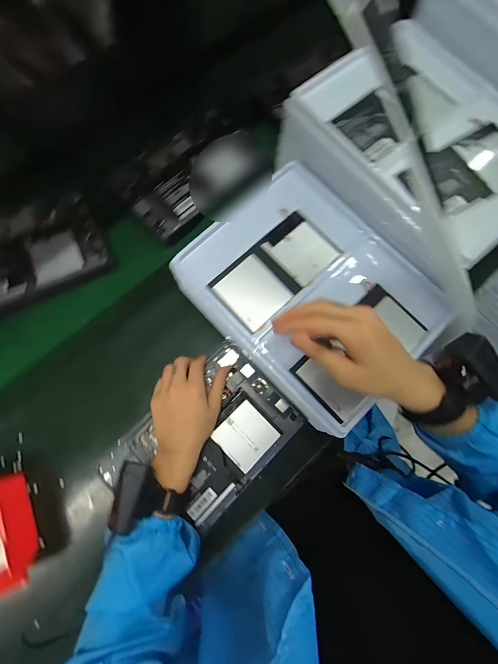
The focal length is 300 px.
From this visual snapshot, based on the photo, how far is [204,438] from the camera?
0.40 meters

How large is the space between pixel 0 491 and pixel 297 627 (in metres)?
0.38

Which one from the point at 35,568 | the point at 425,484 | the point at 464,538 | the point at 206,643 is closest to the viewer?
the point at 464,538

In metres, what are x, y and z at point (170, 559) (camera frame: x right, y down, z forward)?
(-0.085, 0.246, 0.322)

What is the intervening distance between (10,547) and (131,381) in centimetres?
25.5

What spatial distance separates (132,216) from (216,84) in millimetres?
325

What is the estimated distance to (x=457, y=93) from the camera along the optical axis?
16.89 inches

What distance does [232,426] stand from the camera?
17.07 inches

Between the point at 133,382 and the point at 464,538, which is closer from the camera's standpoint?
the point at 464,538

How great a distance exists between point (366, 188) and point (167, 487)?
0.46 metres

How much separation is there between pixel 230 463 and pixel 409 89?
0.63 meters

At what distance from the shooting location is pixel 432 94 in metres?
0.43

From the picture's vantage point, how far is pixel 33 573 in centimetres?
39.9

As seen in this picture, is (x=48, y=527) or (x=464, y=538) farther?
(x=48, y=527)

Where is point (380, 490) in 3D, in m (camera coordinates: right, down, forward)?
(0.141, 0.169, 0.320)

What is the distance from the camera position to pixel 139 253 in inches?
20.00

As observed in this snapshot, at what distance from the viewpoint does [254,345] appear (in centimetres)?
39.1

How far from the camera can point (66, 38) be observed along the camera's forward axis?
0.57 m

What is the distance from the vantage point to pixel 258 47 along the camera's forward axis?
63.1 centimetres

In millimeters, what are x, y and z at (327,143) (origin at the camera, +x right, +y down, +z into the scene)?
(107, -255, 404)

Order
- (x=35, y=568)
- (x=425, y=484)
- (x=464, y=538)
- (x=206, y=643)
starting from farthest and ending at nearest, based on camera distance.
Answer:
(x=35, y=568)
(x=425, y=484)
(x=206, y=643)
(x=464, y=538)

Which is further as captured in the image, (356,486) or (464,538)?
(356,486)

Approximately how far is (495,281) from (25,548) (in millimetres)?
908
